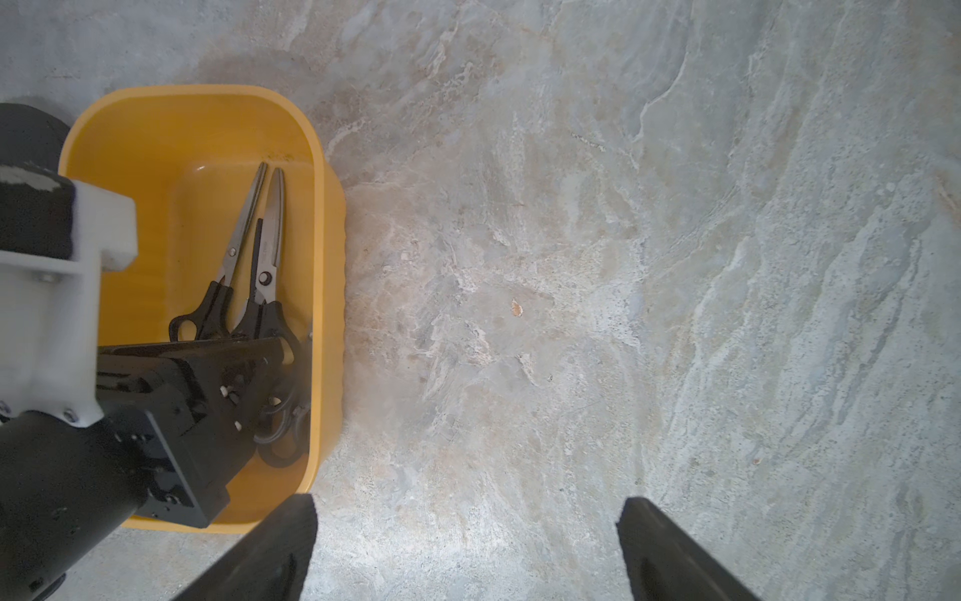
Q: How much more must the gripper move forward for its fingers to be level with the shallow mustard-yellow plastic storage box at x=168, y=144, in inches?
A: Approx. 8.0 in.
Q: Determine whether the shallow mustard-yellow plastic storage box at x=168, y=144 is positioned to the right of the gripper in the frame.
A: nope
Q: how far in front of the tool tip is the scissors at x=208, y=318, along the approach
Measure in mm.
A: 169 mm along the approach axis.
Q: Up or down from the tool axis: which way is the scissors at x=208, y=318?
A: For pointing at the scissors at x=208, y=318, the required vertical shift in gripper coordinates is down.
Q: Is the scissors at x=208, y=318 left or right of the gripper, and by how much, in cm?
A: 20.1 cm to the left, approximately.
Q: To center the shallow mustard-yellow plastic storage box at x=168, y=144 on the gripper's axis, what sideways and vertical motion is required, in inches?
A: Move 8.5 in to the left and 3.3 in up.
